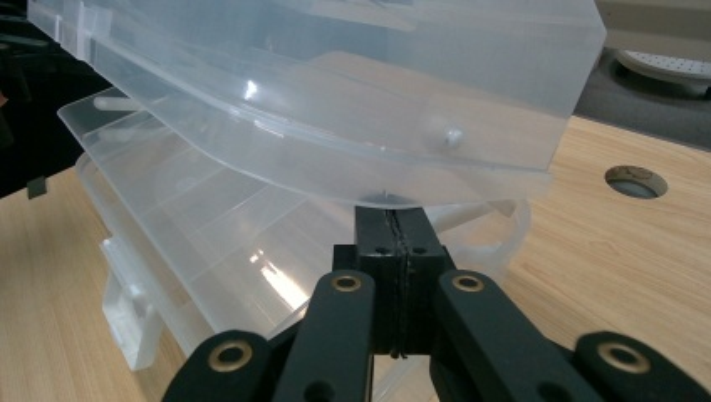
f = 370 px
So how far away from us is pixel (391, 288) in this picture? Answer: 8.2 cm.
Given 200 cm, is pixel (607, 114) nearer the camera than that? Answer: Yep.
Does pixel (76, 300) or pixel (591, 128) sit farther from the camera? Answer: Pixel (591, 128).
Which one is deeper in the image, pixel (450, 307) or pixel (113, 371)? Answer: Pixel (113, 371).
